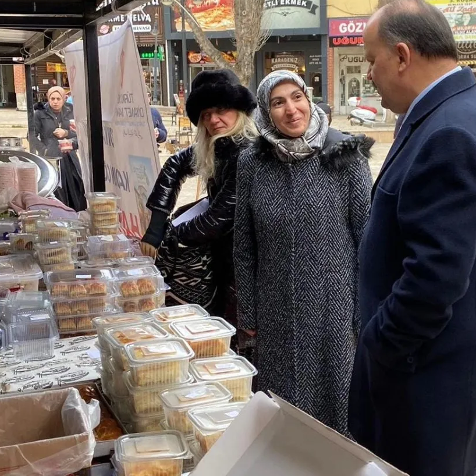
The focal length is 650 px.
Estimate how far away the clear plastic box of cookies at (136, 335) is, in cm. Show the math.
Endpoints: (112, 364), (160, 328)
Physical size ≈ 18.8 cm
Apparent size = √((160 − 112)² + (364 − 328)²) = 60 px
Distance from the camera = focal length × physical size / apparent size = 650 × 18.8 / 60 = 203.7 cm
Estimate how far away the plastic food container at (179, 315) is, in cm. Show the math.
Endpoints: (154, 323), (206, 311)
Physical size ≈ 19.5 cm
Apparent size = √((206 − 154)² + (323 − 311)²) = 53 px
Distance from the camera = focal length × physical size / apparent size = 650 × 19.5 / 53 = 239.2 cm
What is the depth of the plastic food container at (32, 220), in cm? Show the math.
Endpoints: (18, 217), (48, 217)
Physical size ≈ 18.0 cm
Apparent size = 48 − 18 = 30 px
Distance from the camera = focal length × physical size / apparent size = 650 × 18.0 / 30 = 390.0 cm
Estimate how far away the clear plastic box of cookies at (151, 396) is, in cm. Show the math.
Endpoints: (123, 377), (192, 378)
Physical size ≈ 19.7 cm
Apparent size = √((192 − 123)² + (378 − 377)²) = 69 px
Distance from the camera = focal length × physical size / apparent size = 650 × 19.7 / 69 = 185.6 cm
